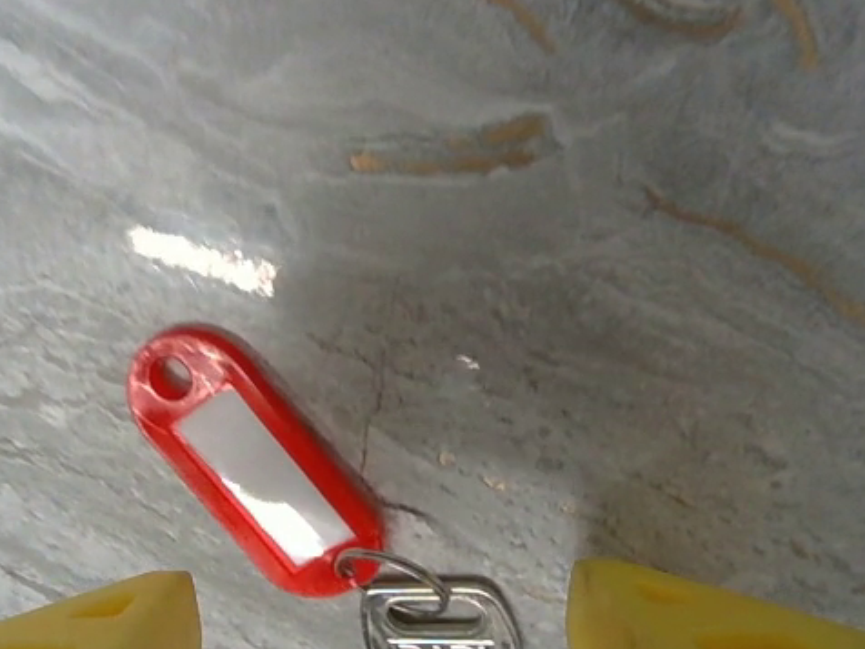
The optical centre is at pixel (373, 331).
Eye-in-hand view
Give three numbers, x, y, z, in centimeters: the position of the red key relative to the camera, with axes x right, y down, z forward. (-2.4, 1.1, 10.4)
